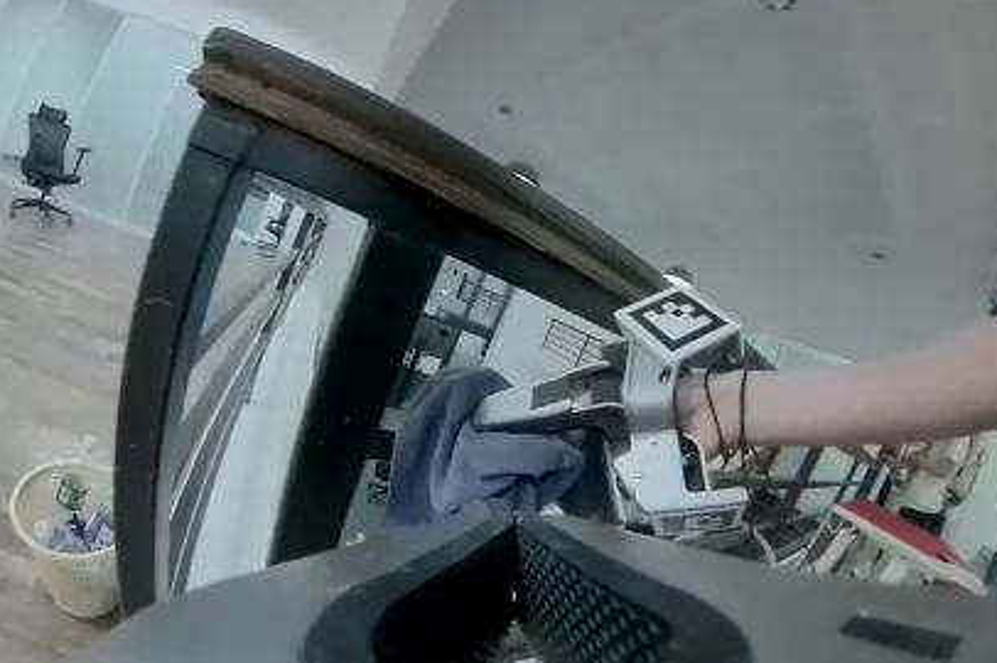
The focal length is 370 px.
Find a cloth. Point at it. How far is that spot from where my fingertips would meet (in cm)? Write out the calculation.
Where the fingertips would meet: at (537, 498), depth ~ 11.0 cm
Cloth: at (450, 465), depth ~ 26.1 cm
Ahead = object depth - fingertip depth = 26.1 - 11.0 = 15.1 cm
Right of the fingertips ~ -5.3 cm
Down from the fingertips ~ 4.7 cm
Straight-line distance = sqrt(ahead**2 + right**2 + down**2) = sqrt(15.1**2 + (-5.3)**2 + 4.7**2) = 16.7 cm
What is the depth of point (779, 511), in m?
1.15
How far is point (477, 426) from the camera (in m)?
0.27
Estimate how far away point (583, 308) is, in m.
0.39
